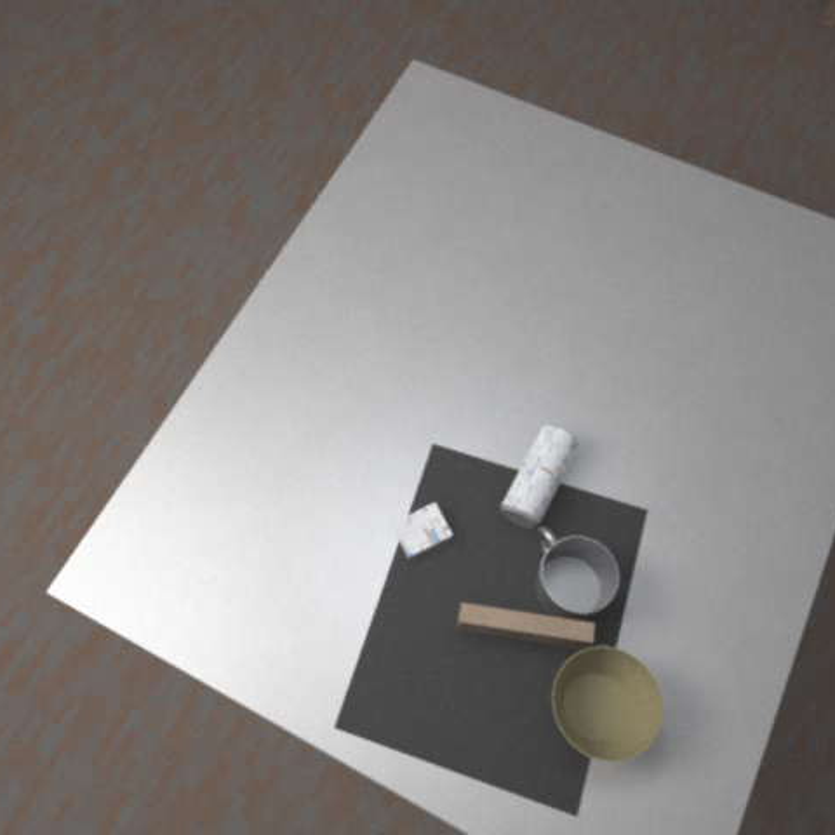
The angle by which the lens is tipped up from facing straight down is 23°.
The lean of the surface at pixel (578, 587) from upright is 90°.
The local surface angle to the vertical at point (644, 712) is 22°.
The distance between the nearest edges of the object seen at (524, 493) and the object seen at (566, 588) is 0.4 in.
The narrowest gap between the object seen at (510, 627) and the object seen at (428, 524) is 3.4 in.
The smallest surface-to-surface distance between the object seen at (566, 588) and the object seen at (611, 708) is 1.5 in.
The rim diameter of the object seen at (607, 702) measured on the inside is 4.8 in.
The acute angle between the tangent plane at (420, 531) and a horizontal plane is 0°.
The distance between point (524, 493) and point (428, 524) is 5.1 in.
